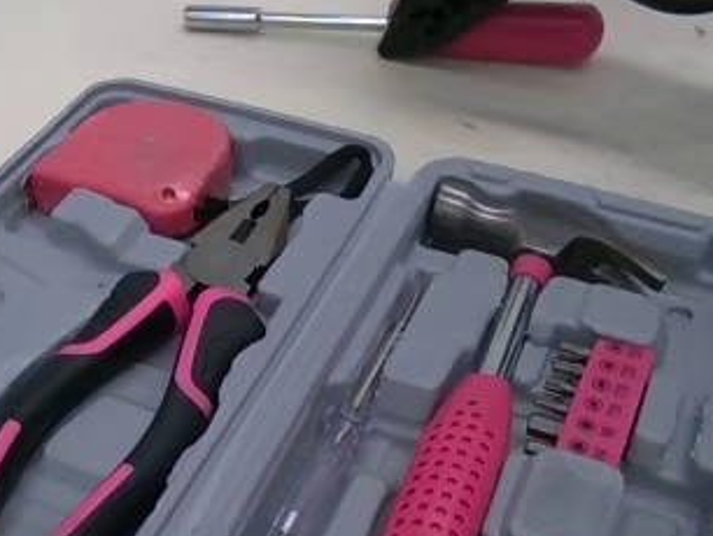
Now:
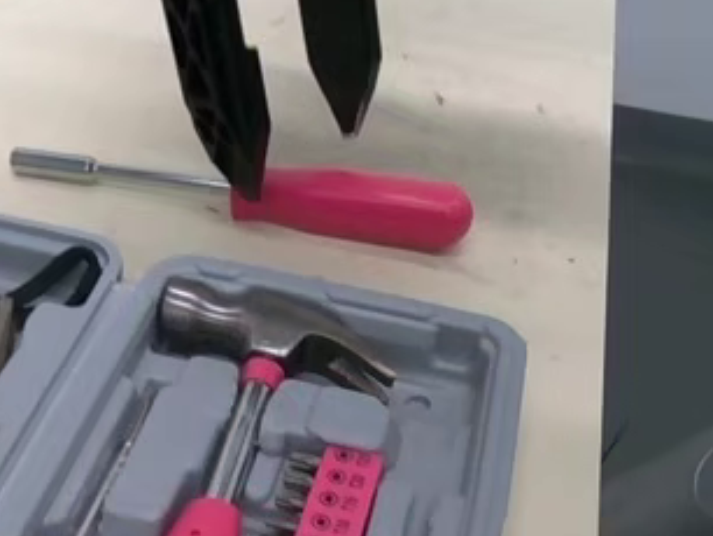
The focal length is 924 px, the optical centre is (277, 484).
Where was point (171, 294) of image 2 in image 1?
[443, 192]
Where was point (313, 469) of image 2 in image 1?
[583, 358]
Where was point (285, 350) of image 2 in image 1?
[554, 250]
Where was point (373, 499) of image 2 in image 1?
[645, 389]
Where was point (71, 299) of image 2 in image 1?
[344, 192]
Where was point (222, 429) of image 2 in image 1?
[493, 316]
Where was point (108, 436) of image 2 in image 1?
[384, 314]
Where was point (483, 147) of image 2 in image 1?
out of view
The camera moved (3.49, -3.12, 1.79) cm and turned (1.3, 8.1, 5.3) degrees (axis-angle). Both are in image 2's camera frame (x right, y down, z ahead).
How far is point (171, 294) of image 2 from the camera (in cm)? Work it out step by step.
Match in image 1: (443, 192)
Lens distortion: small
Corrected for the turn = (443, 192) rotated by (-1.3, -8.1, -5.3) degrees = (284, 211)
Parallax in x = 284 - 171 = 113 px
Pixels from centre = 284 - 277 = 7 px
Depth = (focal length · move right - pixels from centre · move ahead) / parallax = (924 · 3.49 - 7 · 1.79) / 113 = (3224.76 - 12.53) / 113 = 3212.23 / 113 = 28.4 cm
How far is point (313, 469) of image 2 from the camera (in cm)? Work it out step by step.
Match in image 1: (583, 358)
Lens distortion: small
Corrected for the turn = (583, 358) rotated by (-1.3, -8.1, -5.3) degrees = (432, 363)
Parallax in x = 432 - 313 = 119 px
Pixels from centre = 432 - 277 = 155 px
Depth = (focal length · move right - pixels from centre · move ahead) / parallax = (924 · 3.49 - 155 · 1.79) / 119 = (3224.76 - 277.45) / 119 = 2947.31 / 119 = 24.8 cm
